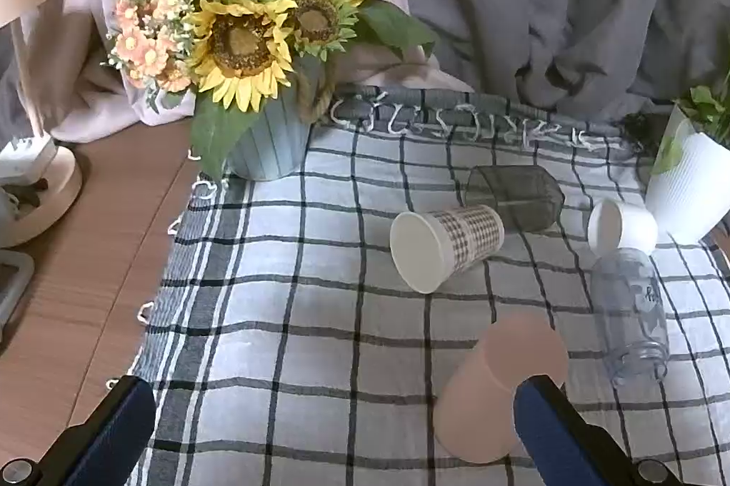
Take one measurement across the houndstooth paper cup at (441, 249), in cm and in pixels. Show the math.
True size ≈ 10.6 cm
Edge pixels: (391, 255), (502, 244)
Size in the image = sqrt((502 - 391)^2 + (255 - 244)^2) = 112 px
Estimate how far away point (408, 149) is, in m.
0.547
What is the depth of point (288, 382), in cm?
33.4
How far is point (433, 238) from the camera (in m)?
0.351
